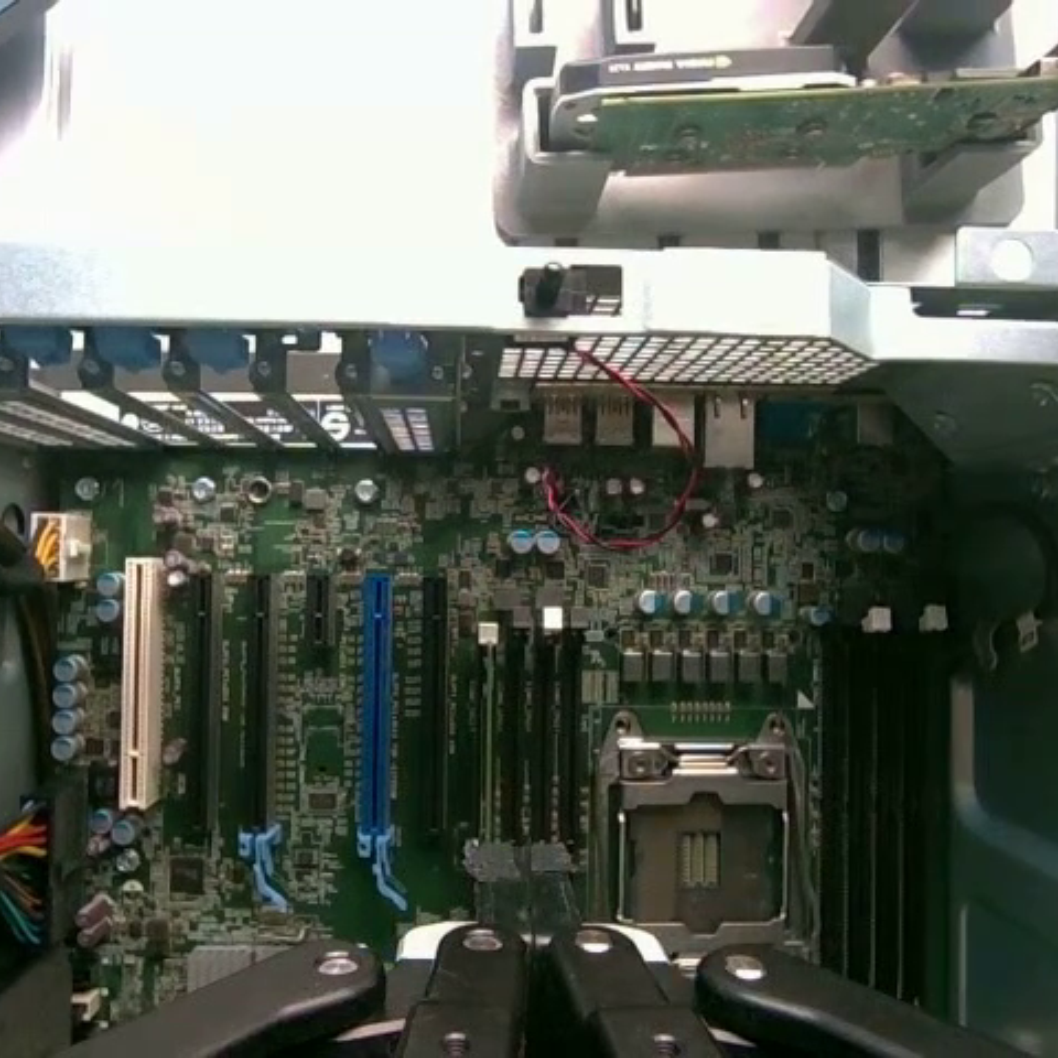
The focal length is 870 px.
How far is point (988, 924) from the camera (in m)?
0.295
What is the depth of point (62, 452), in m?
0.315
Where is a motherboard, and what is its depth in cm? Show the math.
Pixel: (358, 699)
Edge pixels: (53, 742), (822, 681)
Span in the image = √((822 − 53)² + (742 − 681)²) = 771 px
True span ≈ 27.8 cm
Depth = focal length × true span ÷ span in the image = 870 × 27.8 ÷ 771 = 31.4 cm
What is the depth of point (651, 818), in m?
0.312
